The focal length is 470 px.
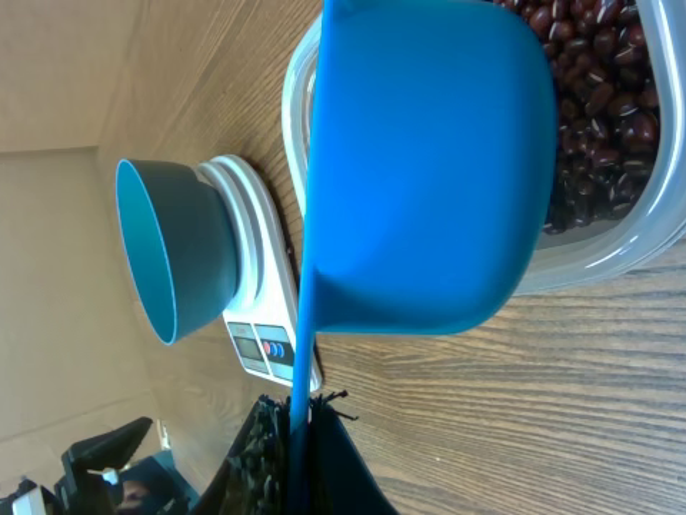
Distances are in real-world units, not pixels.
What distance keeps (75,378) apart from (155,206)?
90.6 cm

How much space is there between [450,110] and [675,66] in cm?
4.9

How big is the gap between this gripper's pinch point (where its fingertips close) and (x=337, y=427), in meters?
0.019

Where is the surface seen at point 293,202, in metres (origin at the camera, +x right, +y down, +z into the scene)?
(-0.040, -0.044, 0.371)

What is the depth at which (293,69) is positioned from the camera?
0.658ft

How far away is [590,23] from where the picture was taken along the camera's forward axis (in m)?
0.136

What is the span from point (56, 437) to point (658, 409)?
1.169m

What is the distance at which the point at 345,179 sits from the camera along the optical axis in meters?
0.084

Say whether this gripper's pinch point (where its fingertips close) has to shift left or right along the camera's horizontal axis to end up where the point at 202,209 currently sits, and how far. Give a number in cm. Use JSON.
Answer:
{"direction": "left", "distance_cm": 10.3}

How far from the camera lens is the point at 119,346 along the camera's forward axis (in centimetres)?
109.0

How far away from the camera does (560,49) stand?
149 mm

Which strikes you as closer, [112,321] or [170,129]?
[170,129]

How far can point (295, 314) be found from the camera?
381 millimetres

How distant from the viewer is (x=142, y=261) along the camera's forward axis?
0.463 m

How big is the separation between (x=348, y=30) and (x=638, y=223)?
7.7 centimetres

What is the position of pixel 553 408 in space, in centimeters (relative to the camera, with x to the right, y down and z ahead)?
(9.8, 7.0, 22.3)

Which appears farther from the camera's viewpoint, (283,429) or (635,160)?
(635,160)

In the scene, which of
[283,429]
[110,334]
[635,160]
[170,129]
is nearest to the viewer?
[283,429]

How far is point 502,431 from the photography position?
0.251 meters

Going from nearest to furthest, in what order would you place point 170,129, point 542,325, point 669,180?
1. point 669,180
2. point 542,325
3. point 170,129

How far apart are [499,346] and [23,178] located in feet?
3.511

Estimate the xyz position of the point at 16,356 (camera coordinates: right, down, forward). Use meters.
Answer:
(-0.711, 0.216, 0.948)

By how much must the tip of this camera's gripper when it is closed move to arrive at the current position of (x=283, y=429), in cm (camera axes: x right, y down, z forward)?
(-0.2, -0.6, -1.8)

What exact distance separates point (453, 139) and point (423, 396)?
0.782 feet

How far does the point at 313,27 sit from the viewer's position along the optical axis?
184 mm

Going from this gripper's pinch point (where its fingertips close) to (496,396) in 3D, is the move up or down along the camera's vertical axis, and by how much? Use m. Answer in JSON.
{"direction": "down", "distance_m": 0.038}

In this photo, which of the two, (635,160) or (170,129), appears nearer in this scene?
(635,160)
